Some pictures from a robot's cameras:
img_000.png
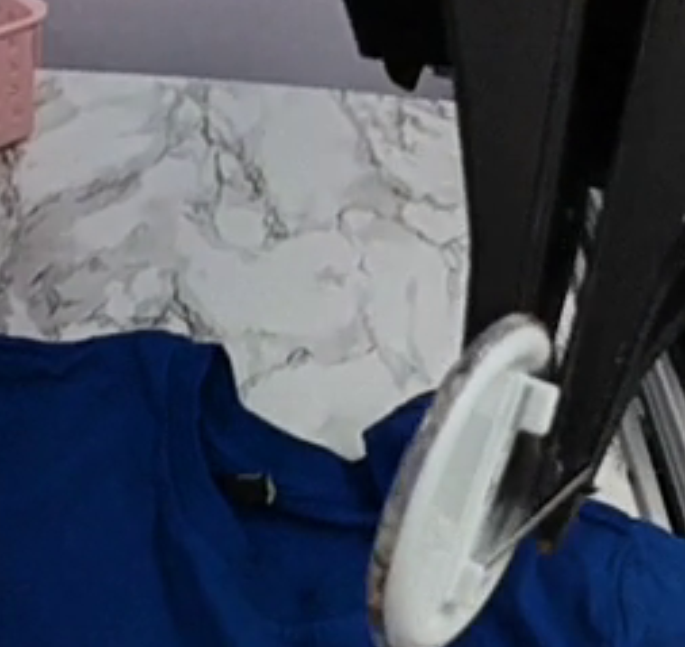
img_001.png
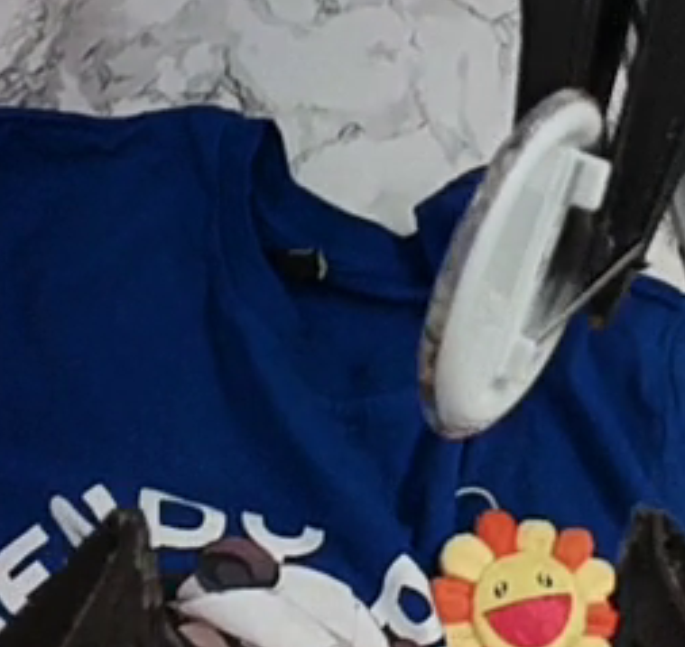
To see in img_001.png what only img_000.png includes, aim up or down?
Up.
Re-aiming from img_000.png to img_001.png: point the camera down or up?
Down.
